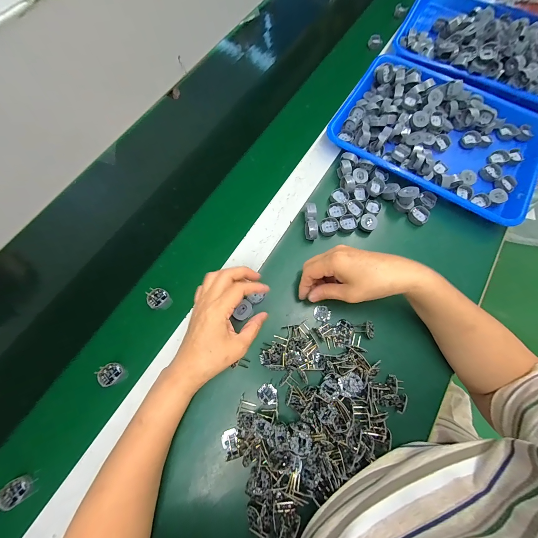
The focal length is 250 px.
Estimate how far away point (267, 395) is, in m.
0.321
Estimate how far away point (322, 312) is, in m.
0.357
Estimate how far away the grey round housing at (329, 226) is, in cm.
39.6
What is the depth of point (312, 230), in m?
0.375
